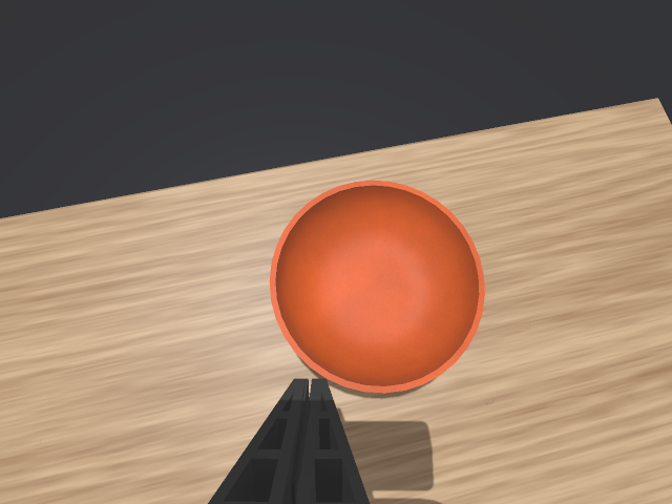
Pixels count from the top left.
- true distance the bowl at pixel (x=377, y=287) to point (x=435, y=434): 3.3 inches
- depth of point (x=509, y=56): 44.6 inches
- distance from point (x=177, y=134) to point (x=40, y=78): 15.4 inches
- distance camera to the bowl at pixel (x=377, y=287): 9.3 inches
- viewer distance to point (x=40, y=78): 41.4 inches
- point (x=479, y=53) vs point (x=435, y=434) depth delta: 35.9 inches
